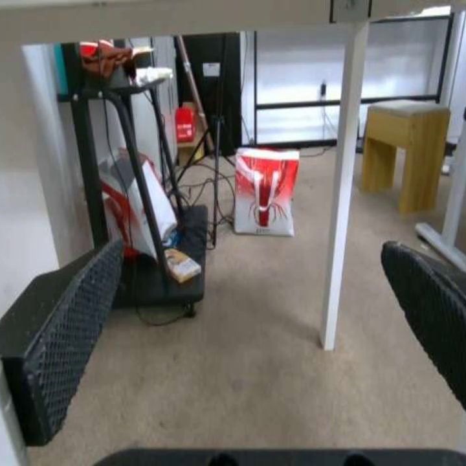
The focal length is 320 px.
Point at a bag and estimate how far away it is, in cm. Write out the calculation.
Location: (265, 172)
Edges: (235, 190), (292, 193)
Span in pixels = √((292 − 235)² + (193 − 190)²) = 57 px
Actual span ≈ 26.5 cm
Distance = focal length × actual span / span in pixels = 320 × 26.5 / 57 = 148.8 cm
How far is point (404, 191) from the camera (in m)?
1.666
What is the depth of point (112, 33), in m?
0.638
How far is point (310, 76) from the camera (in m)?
2.787
